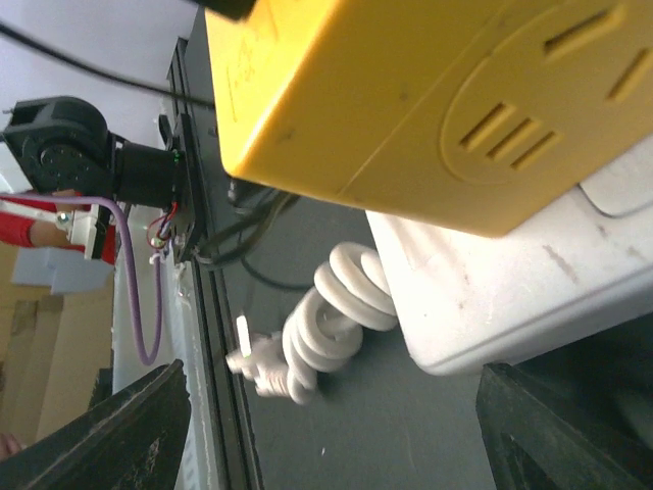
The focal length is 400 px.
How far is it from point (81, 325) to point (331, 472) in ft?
12.31

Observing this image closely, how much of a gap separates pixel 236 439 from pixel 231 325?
7.5 cm

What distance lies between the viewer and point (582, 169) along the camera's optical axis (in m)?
0.07

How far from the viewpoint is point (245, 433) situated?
0.24m

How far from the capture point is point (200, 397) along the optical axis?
0.31m

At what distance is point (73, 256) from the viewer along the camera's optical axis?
3432mm

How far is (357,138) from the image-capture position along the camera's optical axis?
52mm

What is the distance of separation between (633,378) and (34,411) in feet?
12.58

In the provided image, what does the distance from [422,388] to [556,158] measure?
9.3 centimetres

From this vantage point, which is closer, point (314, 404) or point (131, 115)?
point (314, 404)

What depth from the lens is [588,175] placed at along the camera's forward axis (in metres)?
0.07

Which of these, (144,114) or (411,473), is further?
(144,114)

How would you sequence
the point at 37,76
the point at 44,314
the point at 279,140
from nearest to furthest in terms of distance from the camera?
the point at 279,140 → the point at 37,76 → the point at 44,314

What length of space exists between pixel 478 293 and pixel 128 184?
384 mm

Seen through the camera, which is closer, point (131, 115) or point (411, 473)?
point (411, 473)

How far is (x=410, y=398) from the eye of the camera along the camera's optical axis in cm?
13.6

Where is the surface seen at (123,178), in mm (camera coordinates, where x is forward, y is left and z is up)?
(385, 192, 66)

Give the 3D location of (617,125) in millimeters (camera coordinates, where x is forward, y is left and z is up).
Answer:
(59, -44, 18)

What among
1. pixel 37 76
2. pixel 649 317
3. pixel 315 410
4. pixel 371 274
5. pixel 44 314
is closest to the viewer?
pixel 649 317

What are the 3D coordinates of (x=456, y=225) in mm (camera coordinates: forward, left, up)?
(74, -25, 4)

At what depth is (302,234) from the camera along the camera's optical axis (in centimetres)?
21.4

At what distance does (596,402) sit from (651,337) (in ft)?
0.06

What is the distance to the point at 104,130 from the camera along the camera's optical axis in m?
0.38
